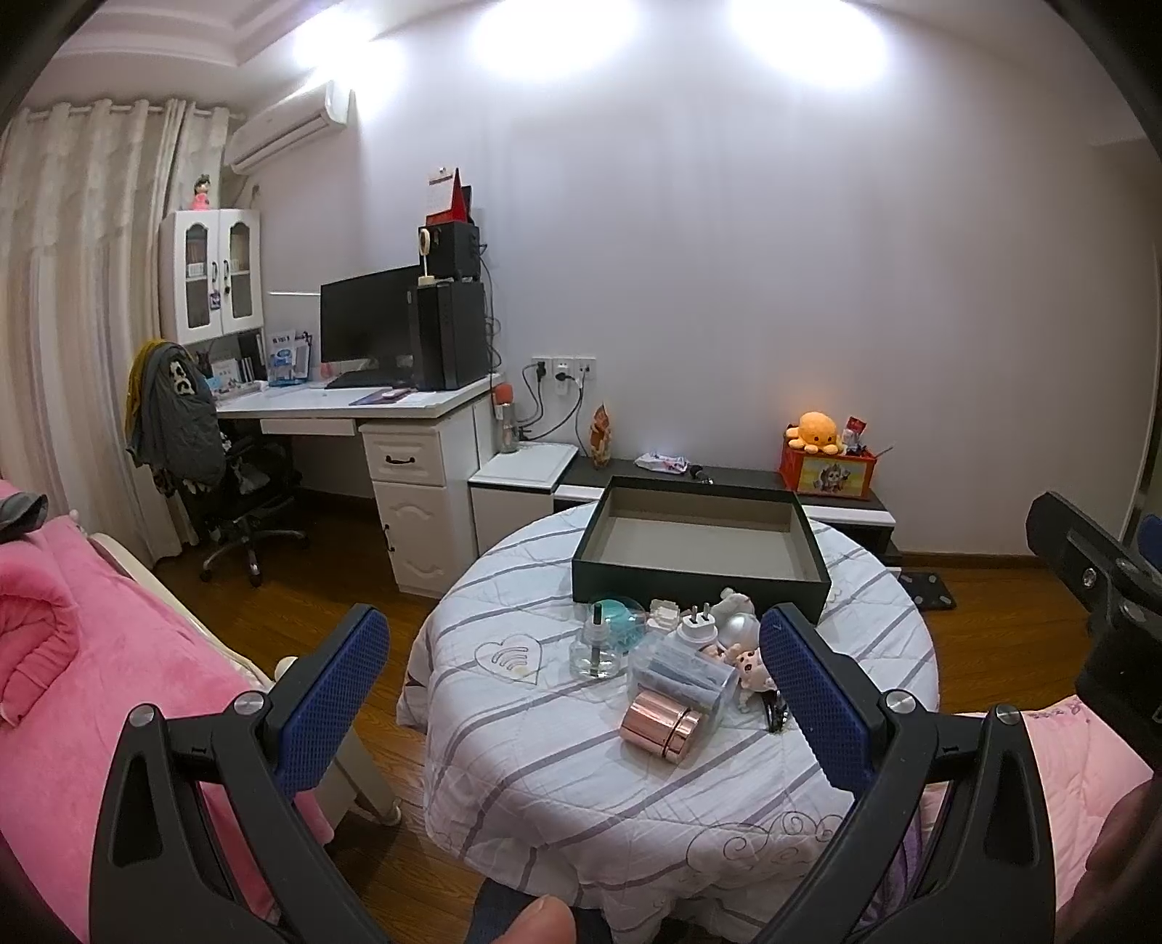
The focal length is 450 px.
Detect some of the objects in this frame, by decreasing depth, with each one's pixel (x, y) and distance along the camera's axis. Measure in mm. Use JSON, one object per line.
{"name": "black computer monitor", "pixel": [366, 316], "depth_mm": 1610}
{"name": "black office chair", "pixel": [228, 517], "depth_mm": 1491}
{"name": "orange octopus plush", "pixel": [815, 432], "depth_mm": 1342}
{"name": "white desk", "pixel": [422, 450], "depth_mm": 1328}
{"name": "dark green box", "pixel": [683, 542], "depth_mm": 592}
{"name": "clear plastic container", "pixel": [593, 654], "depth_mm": 384}
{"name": "clear plastic container", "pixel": [661, 664], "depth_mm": 344}
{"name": "pink plush toy", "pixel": [754, 677], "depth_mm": 326}
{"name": "rose gold metallic cup", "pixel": [653, 722], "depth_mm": 292}

